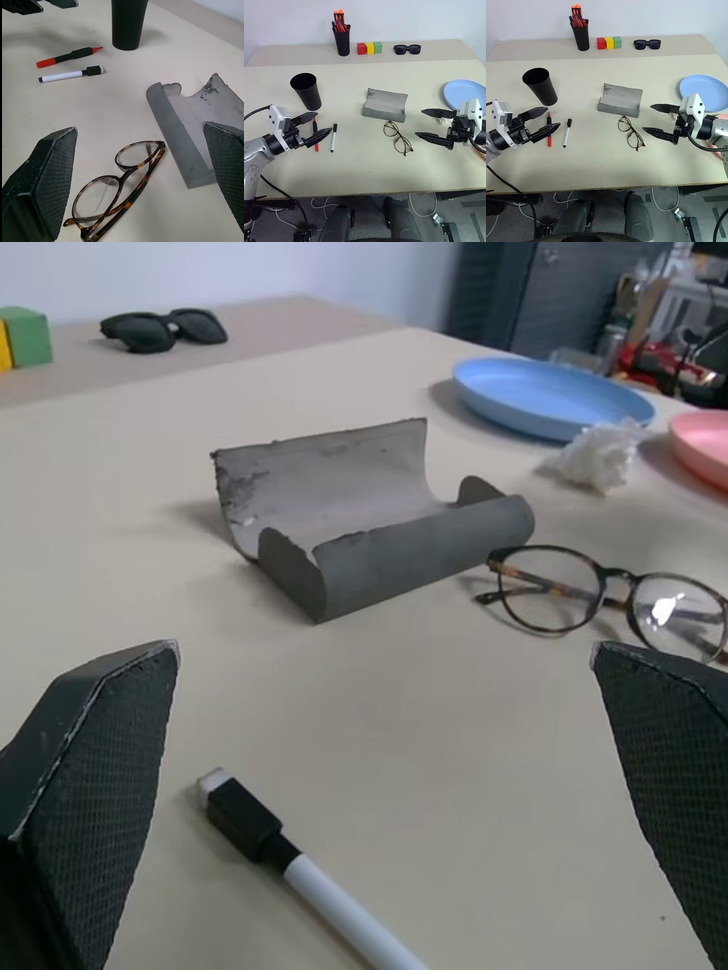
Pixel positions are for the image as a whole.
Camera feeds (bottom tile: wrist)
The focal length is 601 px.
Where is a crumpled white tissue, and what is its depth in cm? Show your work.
Location: (596, 459)
Endpoints: (573, 438), (632, 465)
Apparent span = √((632 - 573)² + (465 - 438)²) = 65 px
Real span ≈ 4.7 cm
Depth = focal length · real span / apparent span = 601 · 4.7 / 65 = 43.5 cm
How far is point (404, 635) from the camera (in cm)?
27.7
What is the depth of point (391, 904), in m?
0.172
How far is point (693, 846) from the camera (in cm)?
7.4
